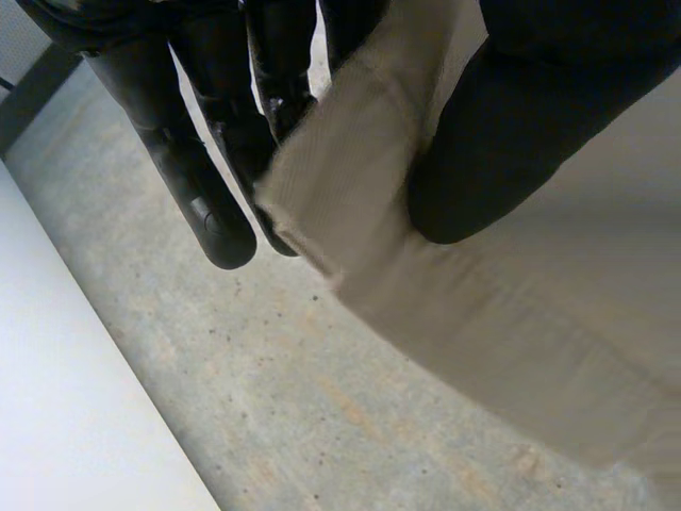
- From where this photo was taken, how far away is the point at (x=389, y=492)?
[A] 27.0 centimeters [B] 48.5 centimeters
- B
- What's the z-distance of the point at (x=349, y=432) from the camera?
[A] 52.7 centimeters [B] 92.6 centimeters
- A
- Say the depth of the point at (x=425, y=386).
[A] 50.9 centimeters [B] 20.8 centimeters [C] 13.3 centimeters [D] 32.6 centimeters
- A
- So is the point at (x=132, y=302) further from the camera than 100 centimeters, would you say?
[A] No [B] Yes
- A
